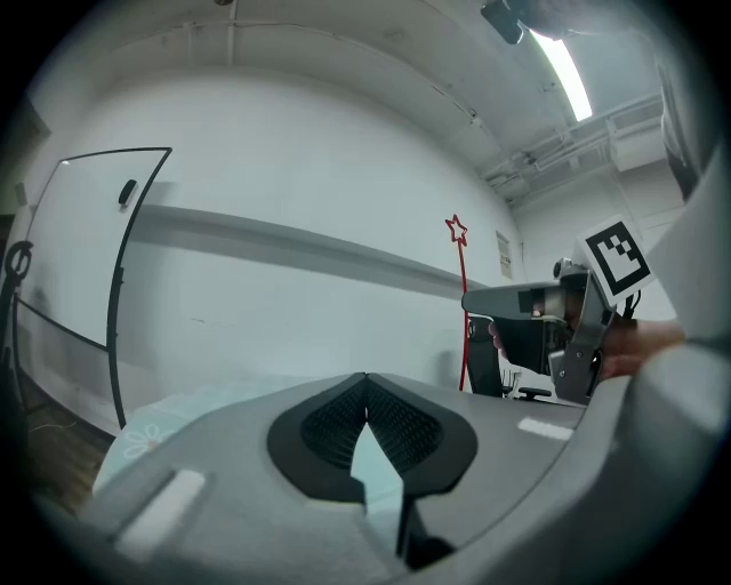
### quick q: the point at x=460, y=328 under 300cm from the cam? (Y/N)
Y.

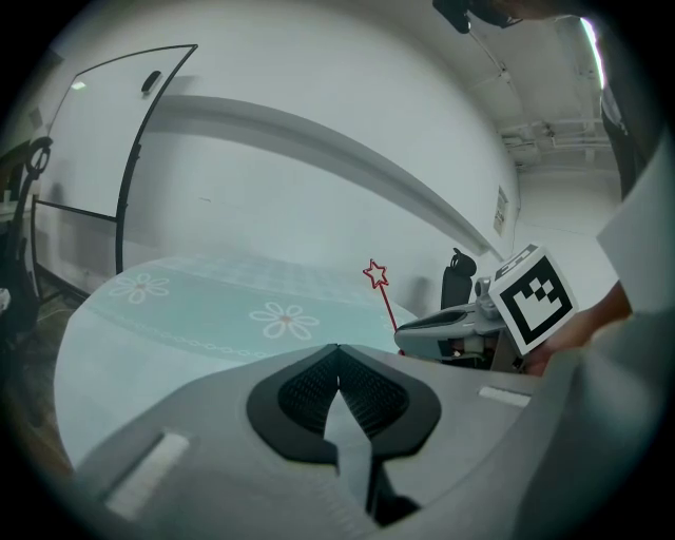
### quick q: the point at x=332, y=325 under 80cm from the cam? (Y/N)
Y.

